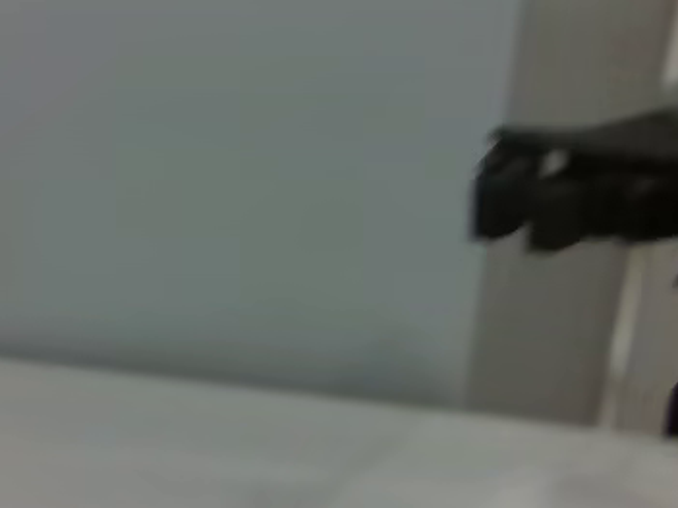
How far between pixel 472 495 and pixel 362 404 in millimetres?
110

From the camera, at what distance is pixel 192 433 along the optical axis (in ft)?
2.159

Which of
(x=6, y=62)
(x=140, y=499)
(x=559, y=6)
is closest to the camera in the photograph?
(x=140, y=499)

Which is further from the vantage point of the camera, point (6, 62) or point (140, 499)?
point (6, 62)

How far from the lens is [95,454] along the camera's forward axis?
0.625m

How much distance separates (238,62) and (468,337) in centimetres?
22.9

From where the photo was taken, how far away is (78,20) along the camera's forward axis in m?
0.684

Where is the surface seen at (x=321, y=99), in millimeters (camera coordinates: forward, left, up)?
(707, 11, 92)

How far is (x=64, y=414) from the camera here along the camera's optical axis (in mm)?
664

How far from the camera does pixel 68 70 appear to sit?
0.695 m

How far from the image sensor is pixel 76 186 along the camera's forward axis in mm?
722

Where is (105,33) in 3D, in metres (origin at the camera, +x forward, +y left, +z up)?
(0.687, 0.137, 0.130)

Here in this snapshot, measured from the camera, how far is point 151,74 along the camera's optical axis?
69.8cm

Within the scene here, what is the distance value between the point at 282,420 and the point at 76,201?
0.621ft

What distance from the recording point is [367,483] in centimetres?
62.8

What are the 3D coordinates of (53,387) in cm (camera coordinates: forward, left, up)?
(69.4, 17.1, -8.0)

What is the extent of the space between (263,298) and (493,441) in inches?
6.68

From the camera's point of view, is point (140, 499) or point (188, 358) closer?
point (140, 499)

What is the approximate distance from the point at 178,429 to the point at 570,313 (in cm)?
71.9

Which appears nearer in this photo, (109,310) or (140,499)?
(140,499)

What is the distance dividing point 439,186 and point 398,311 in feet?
0.281

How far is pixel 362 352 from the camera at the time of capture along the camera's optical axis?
76.2cm

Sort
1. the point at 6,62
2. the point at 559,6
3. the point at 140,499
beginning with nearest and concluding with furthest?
the point at 140,499 < the point at 6,62 < the point at 559,6
